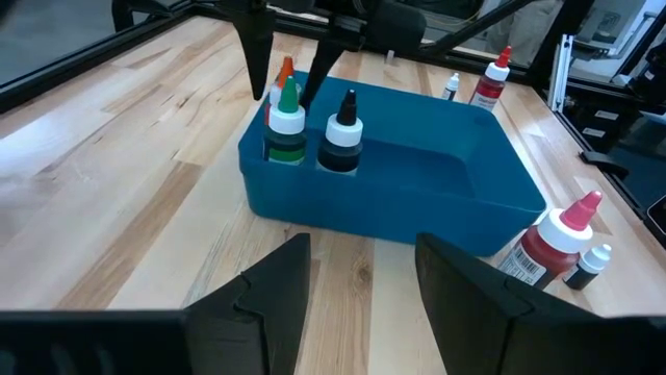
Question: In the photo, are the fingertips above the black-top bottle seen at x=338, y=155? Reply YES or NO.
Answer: NO

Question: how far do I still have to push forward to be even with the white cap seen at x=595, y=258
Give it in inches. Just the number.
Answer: 5.8

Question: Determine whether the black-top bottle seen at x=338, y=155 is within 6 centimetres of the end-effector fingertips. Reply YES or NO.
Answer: NO

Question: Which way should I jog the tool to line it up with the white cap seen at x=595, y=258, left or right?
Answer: right

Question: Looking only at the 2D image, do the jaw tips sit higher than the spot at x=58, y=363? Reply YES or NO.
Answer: YES

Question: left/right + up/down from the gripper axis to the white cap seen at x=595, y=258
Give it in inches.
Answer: 8.1 to the right / 3.7 down

